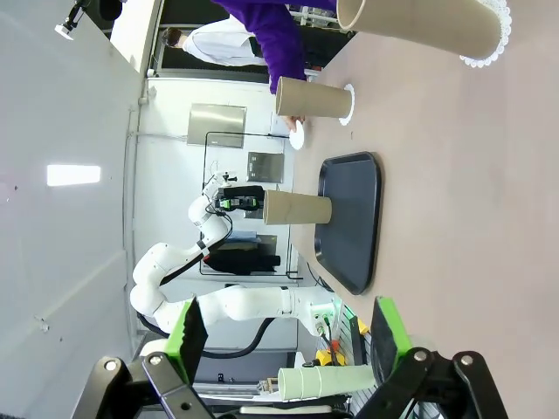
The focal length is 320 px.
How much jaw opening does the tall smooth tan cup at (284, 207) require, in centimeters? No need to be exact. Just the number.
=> 7
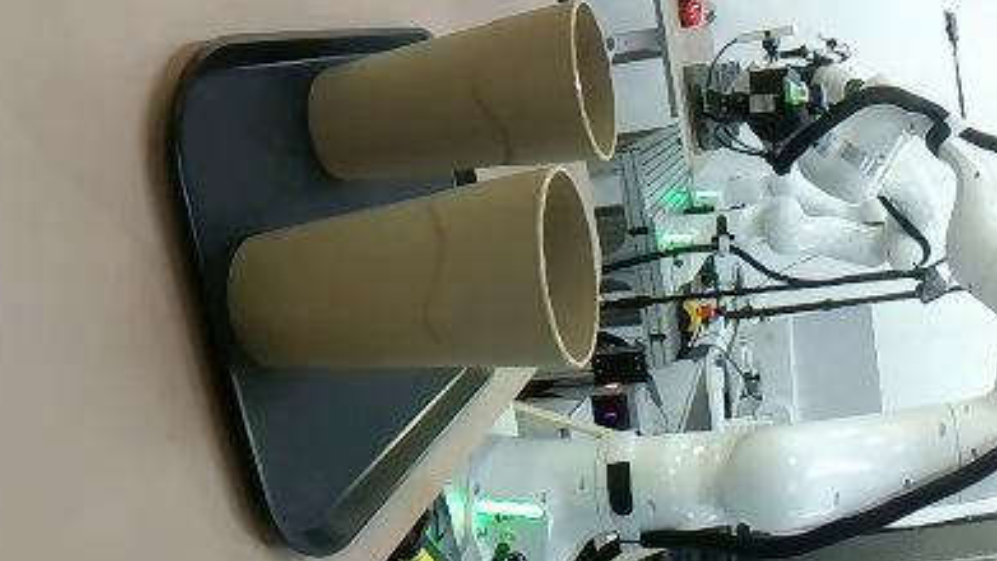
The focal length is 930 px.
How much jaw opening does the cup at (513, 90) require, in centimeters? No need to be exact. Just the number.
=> 7
